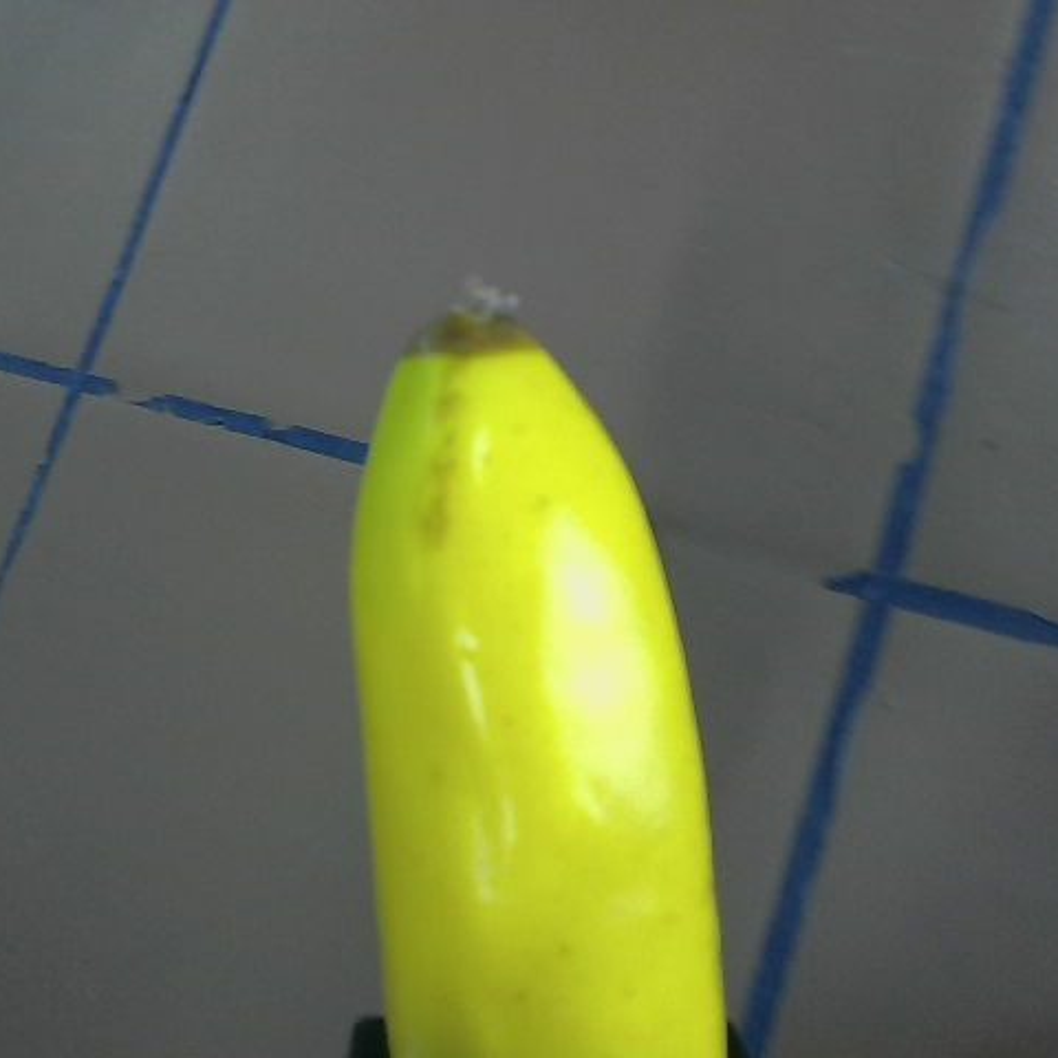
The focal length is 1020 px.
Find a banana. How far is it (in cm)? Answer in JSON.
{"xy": [543, 843], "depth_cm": 10.4}
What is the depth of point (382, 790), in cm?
11.4
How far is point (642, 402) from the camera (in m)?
0.402
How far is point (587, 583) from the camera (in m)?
0.110
